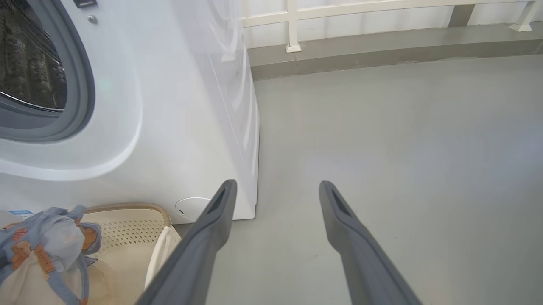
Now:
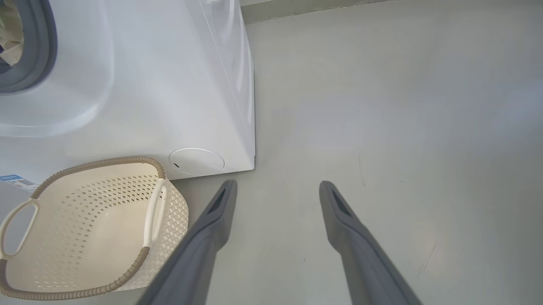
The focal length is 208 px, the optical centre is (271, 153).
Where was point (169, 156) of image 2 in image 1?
[176, 203]
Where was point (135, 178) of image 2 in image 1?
[141, 221]
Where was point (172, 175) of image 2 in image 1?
[176, 220]
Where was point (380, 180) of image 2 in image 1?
[375, 237]
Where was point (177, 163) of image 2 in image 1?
[182, 209]
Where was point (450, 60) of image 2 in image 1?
[439, 122]
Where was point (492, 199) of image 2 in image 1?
[485, 261]
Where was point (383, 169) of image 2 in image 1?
[378, 226]
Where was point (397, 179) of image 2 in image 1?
[392, 237]
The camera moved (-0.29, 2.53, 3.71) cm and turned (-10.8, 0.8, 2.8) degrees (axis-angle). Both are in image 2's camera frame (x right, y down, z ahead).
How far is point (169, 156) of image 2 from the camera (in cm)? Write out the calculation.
In image 1: (176, 203)
Lens distortion: small
With the camera's turn undone = (176, 203) rotated by (10.8, -0.8, -2.8) degrees = (177, 168)
Parallax in y = 168 - 156 = 12 px
Pixels from centre = 168 - 153 = 15 px
Depth = (focal length * move down - pixels from centre * move ahead) / parallax = (208 * 2.53 - 15 * 3.71) / 12 = (526.24 - 55.65) / 12 = 470.59 / 12 = 39.2 cm
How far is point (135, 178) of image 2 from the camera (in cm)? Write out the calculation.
In image 1: (141, 221)
Lens distortion: small
With the camera's turn undone = (141, 221) rotated by (10.8, -0.8, -2.8) degrees = (145, 186)
Parallax in x = 145 - 135 = 10 px
Pixels from centre = 145 - 271 = -126 px
Depth = (focal length * move right - pixels from centre * move ahead) / parallax = (208 * (-0.29) - (-126) * 3.71) / 10 = (-60.32 - (-467.46)) / 10 = 407.14 / 10 = 40.7 cm
